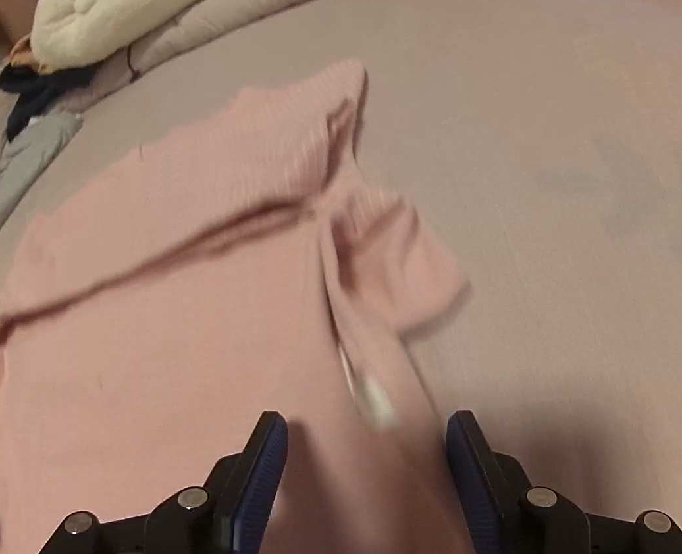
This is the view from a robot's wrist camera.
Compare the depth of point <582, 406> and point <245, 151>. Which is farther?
Point <245, 151> is further.
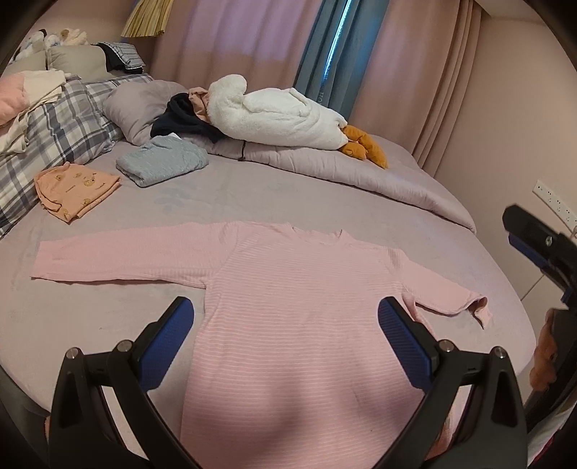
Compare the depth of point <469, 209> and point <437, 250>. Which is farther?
Point <469, 209> is further.
